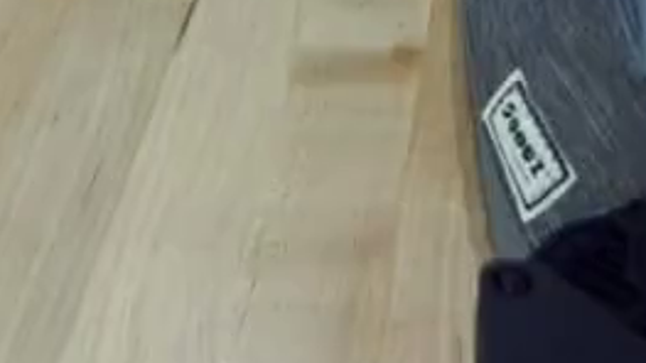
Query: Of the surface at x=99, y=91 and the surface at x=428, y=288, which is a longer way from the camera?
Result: the surface at x=99, y=91
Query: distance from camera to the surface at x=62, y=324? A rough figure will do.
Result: 0.28 m
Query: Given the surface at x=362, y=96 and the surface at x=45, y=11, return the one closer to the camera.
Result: the surface at x=362, y=96
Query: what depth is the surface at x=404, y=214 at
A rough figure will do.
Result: 0.28 m
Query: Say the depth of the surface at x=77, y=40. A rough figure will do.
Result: 0.35 m
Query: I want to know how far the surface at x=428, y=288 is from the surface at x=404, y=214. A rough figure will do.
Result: 0.03 m
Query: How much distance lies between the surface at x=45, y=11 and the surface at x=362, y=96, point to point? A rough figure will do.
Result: 0.13 m
